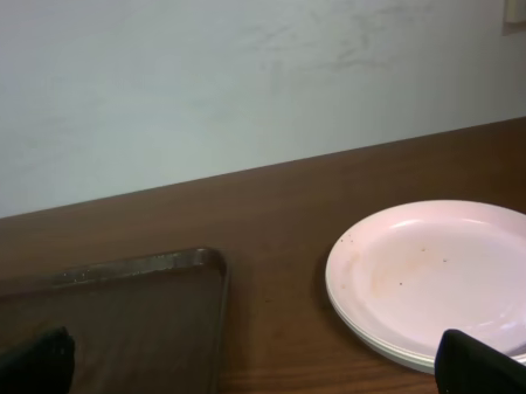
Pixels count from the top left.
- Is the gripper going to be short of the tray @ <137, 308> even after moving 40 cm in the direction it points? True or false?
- false
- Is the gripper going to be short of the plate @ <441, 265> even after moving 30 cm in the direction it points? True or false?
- false
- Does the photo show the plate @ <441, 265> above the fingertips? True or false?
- True.
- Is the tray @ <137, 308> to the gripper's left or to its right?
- Going by the photo, left.
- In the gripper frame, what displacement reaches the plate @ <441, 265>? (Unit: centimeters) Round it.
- Move the gripper 16 cm to the right, 11 cm down and 21 cm forward.
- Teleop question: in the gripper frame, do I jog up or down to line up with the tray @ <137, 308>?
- For pointing at the tray @ <137, 308>, the required vertical shift in the end effector's frame is down.
